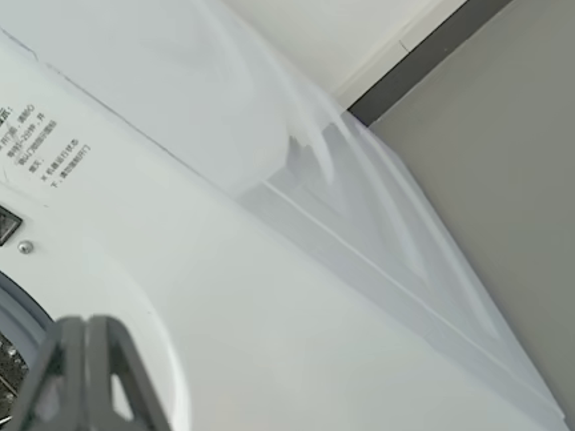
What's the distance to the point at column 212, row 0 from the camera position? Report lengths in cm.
The point at column 212, row 0 sits about 75.1 cm away.
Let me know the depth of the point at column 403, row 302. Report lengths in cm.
The depth is 45.8 cm.
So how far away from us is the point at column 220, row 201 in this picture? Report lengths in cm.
Looks like 34.7 cm.
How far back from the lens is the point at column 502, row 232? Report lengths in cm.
I'd estimate 77.7 cm.
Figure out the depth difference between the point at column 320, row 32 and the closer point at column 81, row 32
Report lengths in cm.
Around 61.0 cm, I think.
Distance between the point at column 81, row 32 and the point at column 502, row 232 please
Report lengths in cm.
~54.7 cm
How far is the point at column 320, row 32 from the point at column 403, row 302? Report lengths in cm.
About 58.3 cm.
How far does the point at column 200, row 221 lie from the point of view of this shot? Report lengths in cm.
About 35.0 cm from the camera.
